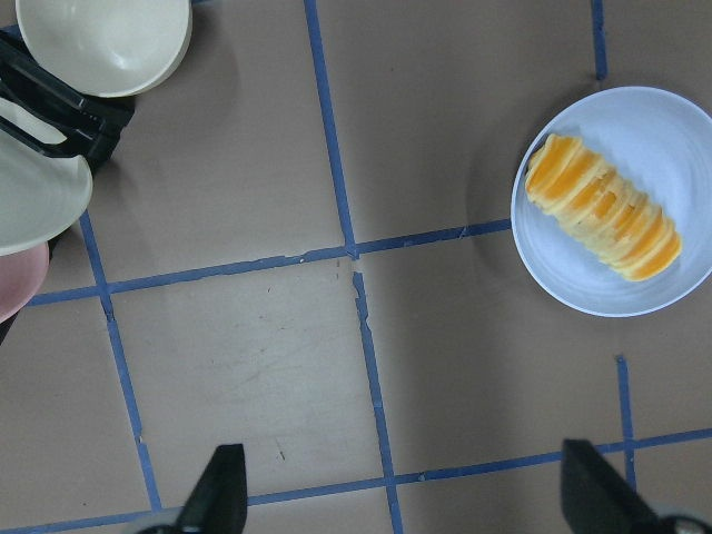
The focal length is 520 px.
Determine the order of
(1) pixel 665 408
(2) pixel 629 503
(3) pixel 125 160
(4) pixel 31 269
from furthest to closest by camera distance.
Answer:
(1) pixel 665 408, (3) pixel 125 160, (4) pixel 31 269, (2) pixel 629 503

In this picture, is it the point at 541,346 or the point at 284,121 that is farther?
the point at 541,346

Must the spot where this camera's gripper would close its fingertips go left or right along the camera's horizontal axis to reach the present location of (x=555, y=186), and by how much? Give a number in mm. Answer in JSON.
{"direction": "right", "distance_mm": 152}

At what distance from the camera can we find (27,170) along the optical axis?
0.440 m

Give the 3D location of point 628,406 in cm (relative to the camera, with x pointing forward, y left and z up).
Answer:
(50.9, -26.6, -13.6)

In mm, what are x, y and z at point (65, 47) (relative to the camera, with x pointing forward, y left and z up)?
(430, 246, 186)

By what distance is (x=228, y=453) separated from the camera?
14.0 centimetres

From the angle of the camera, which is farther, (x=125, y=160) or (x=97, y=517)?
(x=97, y=517)

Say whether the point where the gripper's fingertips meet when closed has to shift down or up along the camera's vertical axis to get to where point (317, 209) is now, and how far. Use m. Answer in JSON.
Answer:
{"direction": "up", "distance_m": 0.113}

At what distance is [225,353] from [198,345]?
0.027 m

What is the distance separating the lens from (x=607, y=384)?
50.5cm

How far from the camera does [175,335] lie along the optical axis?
1.645 ft

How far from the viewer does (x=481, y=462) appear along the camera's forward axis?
0.521 metres

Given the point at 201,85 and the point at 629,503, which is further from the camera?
the point at 201,85

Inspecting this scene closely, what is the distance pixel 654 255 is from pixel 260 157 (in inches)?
13.93

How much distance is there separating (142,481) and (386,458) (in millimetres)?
251

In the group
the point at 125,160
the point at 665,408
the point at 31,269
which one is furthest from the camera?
the point at 665,408

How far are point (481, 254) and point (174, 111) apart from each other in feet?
1.016

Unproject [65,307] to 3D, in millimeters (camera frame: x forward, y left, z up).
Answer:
(497, 284, -37)

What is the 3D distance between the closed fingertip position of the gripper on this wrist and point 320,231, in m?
0.339

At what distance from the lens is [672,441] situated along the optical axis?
1.688 feet

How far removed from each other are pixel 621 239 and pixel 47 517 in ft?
2.048

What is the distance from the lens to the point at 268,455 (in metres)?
0.522

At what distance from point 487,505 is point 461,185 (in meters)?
0.327

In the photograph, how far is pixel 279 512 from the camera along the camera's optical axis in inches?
20.98

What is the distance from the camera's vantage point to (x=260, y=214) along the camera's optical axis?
18.92 inches

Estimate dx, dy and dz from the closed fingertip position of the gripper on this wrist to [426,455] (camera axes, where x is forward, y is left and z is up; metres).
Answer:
(0.360, -0.056, -0.131)
